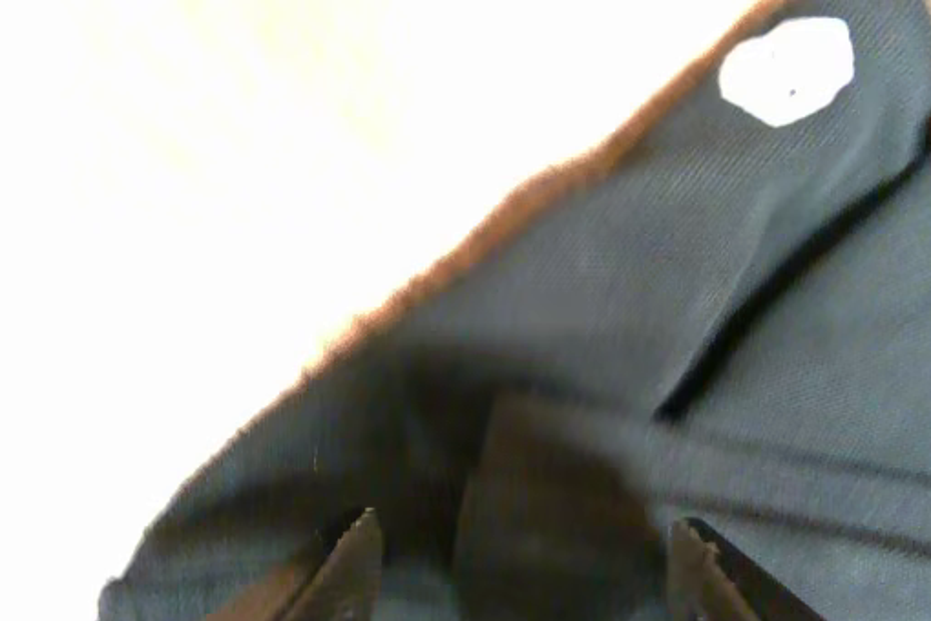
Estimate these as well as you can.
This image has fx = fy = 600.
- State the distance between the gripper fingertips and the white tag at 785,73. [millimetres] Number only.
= 89
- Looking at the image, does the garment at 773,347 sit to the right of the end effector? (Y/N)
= Y
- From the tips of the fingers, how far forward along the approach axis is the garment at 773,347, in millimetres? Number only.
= 30
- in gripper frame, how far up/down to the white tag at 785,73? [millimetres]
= up: 67
